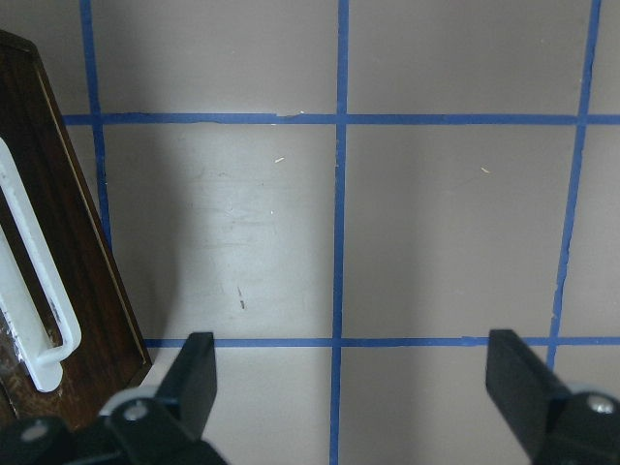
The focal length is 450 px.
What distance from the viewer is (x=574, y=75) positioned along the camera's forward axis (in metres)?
0.43

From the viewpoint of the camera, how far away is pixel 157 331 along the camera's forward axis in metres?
0.48

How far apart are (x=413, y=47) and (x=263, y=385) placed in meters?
0.38

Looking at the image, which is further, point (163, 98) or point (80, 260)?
point (163, 98)

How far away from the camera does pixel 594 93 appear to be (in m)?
0.44

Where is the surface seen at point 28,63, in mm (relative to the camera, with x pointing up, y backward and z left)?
(148, -397, 255)

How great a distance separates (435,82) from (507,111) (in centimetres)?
7.7

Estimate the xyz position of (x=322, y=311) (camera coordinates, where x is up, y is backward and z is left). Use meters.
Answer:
(-0.085, -0.482, -0.004)

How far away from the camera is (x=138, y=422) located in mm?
93

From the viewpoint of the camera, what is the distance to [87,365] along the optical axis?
37.6 centimetres

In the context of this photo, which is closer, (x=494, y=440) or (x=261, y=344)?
(x=261, y=344)

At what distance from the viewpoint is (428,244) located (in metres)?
0.47

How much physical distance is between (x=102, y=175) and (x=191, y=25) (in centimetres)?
16.7

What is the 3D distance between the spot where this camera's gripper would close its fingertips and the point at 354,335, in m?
0.34

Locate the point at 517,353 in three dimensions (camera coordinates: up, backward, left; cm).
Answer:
(-3.4, -12.5, -5.5)

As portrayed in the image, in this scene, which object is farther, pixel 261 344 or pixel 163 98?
pixel 261 344

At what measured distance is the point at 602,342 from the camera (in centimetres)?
49.7

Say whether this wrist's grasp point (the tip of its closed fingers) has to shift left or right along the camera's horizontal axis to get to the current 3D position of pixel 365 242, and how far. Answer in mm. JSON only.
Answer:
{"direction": "right", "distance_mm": 38}

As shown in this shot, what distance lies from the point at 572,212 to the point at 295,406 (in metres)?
0.36

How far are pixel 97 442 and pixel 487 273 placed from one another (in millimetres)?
443

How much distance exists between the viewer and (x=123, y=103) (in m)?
0.43

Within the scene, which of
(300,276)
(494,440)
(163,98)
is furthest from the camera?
(494,440)

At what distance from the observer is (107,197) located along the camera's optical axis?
1.473 feet

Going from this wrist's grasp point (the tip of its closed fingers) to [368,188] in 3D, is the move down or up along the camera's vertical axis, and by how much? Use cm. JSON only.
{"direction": "up", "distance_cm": 8.1}

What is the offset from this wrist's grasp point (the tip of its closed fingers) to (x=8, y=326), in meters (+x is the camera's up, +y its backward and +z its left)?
(-0.025, -0.140, 0.217)

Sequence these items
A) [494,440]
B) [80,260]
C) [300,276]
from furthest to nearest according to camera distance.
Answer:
[494,440], [300,276], [80,260]

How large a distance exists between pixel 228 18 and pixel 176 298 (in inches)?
11.04
